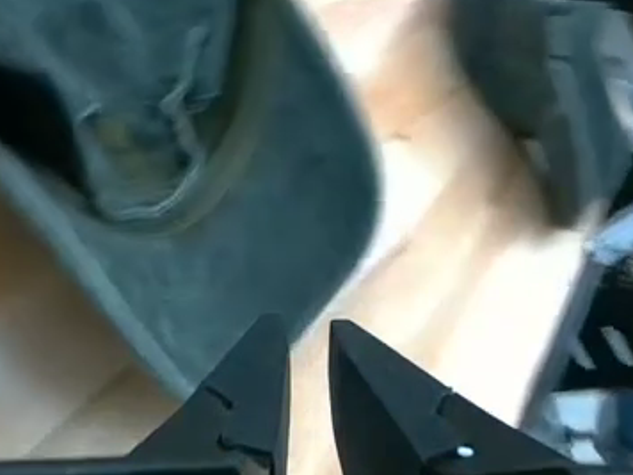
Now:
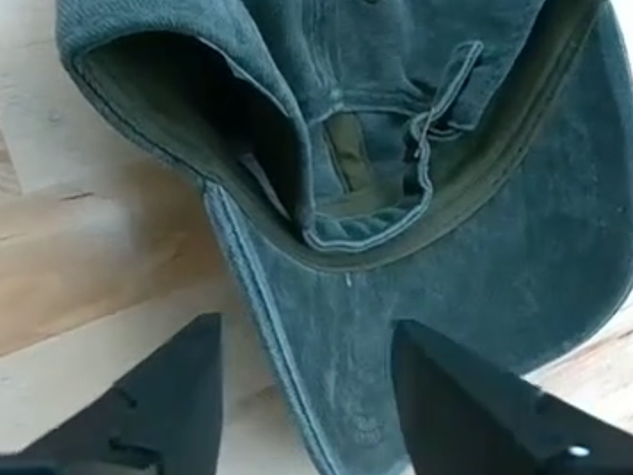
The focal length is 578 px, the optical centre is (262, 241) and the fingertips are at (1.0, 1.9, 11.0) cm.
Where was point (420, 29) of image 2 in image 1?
[147, 35]
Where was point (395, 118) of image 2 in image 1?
[151, 111]
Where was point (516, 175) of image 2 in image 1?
[265, 131]
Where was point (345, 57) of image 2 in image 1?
[90, 67]
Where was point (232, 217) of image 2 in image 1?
[33, 188]
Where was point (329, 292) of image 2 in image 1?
[141, 258]
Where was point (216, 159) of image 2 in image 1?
out of view
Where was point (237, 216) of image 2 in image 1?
[36, 186]
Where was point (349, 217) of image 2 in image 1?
[138, 197]
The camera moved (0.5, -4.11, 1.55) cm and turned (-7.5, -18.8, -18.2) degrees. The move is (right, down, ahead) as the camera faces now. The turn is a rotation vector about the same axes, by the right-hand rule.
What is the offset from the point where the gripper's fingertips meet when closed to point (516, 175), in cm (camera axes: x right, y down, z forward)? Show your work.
Match in image 1: (265, 131)
Lens distortion: small
With the camera's turn undone = (265, 131) rotated by (7.5, 18.8, 18.2) degrees = (515, 79)
Parallax in y = 79 - 175 = -96 px
Pixels from centre = 79 - 241 = -162 px
Depth = (focal length * move down - pixels from centre * move ahead) / parallax = (578 * (-4.11) - (-162) * 1.55) / (-96) = (-2375.58 - (-251.1)) / (-96) = -2124.48 / (-96) = 22.1 cm
Right of the camera = (x - centre x) * depth / focal length = (516 - 262) * 22.1 / 578 = 9.7 cm
Down from the camera = (y - centre y) * depth / focal length = (175 - 241) * 22.1 / 578 = -2.5 cm
From the fingertips = (right, down, depth) - fingertips = (9.7, -2.5, 22.1) - (1.0, 1.9, 11.0) = (8.7, -4.4, 11.1) cm
If I closed now, would that point be between the fingertips? no
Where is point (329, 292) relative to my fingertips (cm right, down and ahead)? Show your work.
Match in image 1: (141, 258)
Lens distortion: small
With the camera's turn undone = (141, 258) rotated by (7.5, 18.8, 18.2) degrees = (342, 175)
Parallax in y = 175 - 292 = -117 px
Pixels from centre = 175 - 241 = -66 px
Depth = (focal length * move down - pixels from centre * move ahead) / parallax = (578 * (-4.11) - (-66) * 1.55) / (-117) = (-2375.58 - (-102.3)) / (-117) = -2273.28 / (-117) = 19.4 cm
Right of the camera = (x - centre x) * depth / focal length = (329 - 262) * 19.4 / 578 = 2.2 cm
Down from the camera = (y - centre y) * depth / focal length = (292 - 241) * 19.4 / 578 = 1.7 cm
From the fingertips = (right, down, depth) - fingertips = (2.2, 1.7, 19.4) - (1.0, 1.9, 11.0) = (1.2, -0.2, 8.4) cm
If I closed now, would that point be between the fingertips? no
